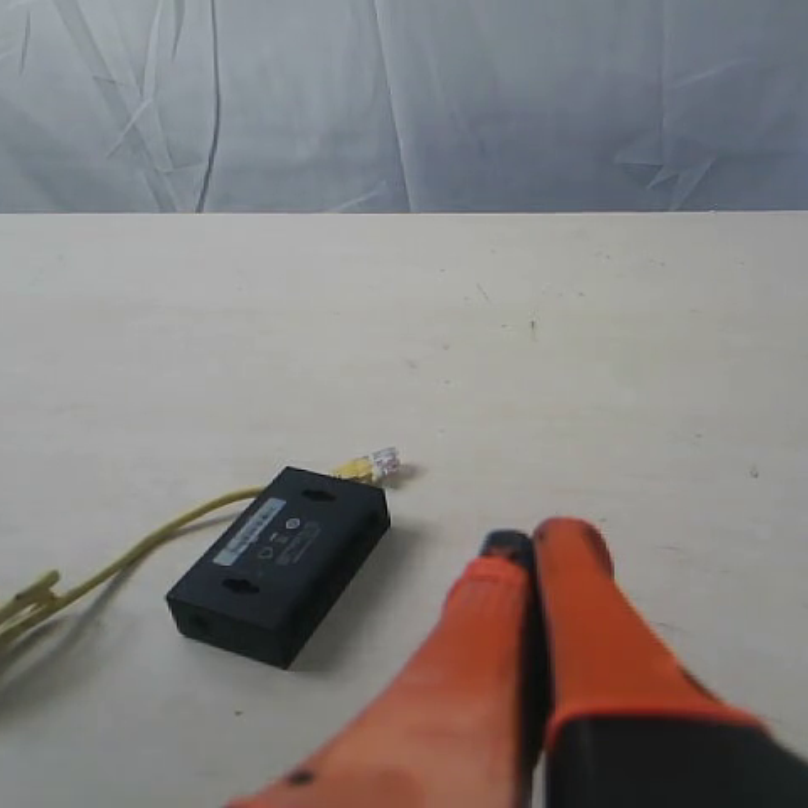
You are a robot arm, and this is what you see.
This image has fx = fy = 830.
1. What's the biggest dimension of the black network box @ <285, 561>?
About 88 mm, I think.
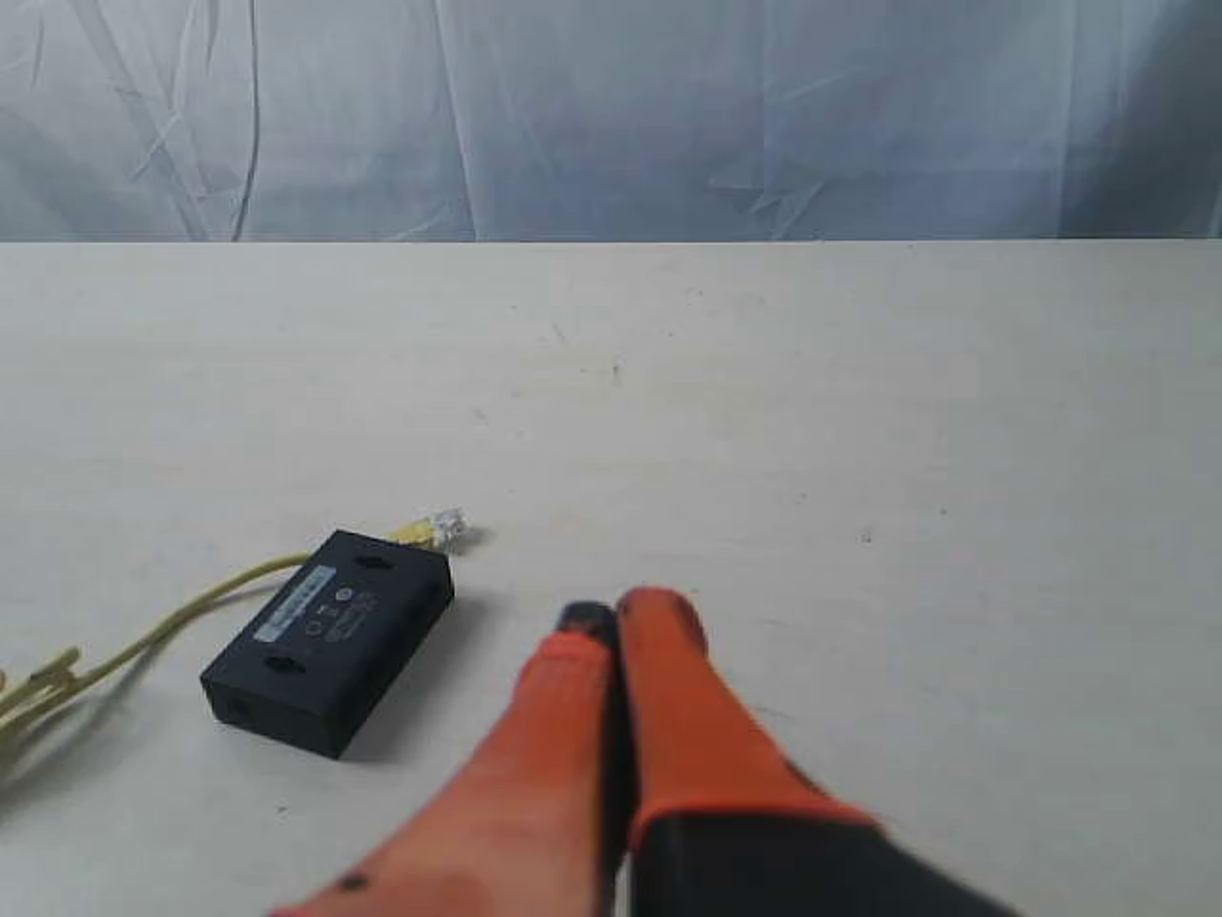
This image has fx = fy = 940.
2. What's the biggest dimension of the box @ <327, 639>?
About 87 mm, I think.
